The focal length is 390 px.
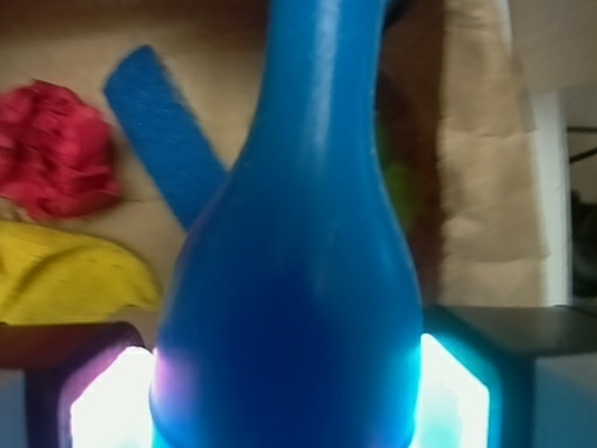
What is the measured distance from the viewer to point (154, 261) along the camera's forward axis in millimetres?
174

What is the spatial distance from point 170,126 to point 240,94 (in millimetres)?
38

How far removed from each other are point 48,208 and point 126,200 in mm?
38

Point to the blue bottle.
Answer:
(293, 274)

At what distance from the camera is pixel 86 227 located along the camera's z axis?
0.16 meters

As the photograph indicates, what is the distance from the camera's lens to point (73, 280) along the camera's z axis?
154mm

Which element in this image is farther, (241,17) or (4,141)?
(241,17)

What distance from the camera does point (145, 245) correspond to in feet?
0.56

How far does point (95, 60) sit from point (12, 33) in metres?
0.04

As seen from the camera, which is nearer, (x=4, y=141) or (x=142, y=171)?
(x=4, y=141)

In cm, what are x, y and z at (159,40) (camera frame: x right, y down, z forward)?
(-5.9, -7.8, 15.6)

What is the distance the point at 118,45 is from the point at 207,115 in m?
0.05

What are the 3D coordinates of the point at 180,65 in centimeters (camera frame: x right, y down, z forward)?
(-5.1, -6.9, 16.1)

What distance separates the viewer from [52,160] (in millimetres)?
122

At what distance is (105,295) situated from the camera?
0.539 ft

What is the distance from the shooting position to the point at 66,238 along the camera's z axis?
14.7 centimetres

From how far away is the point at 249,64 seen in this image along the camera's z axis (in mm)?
169
